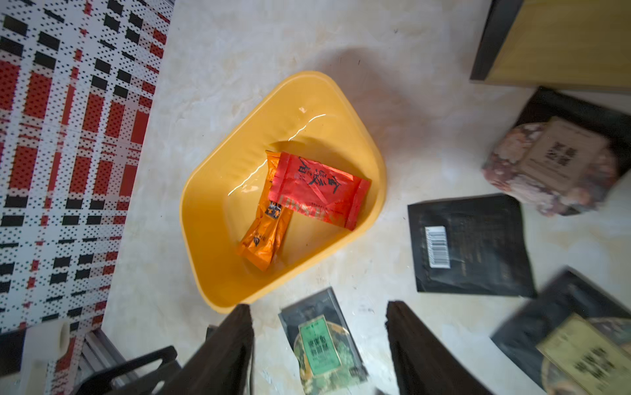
In standard image coordinates, is the x value of the black barcode-labelled sachet seen at (x=434, y=232) less than half the image width?
A) no B) yes
Answer: A) no
Seen from the wrist camera, should the robot steer its gripper left or right to retreat from the black barcode-labelled sachet seen at (x=434, y=232)?
A) right B) left
Answer: B) left
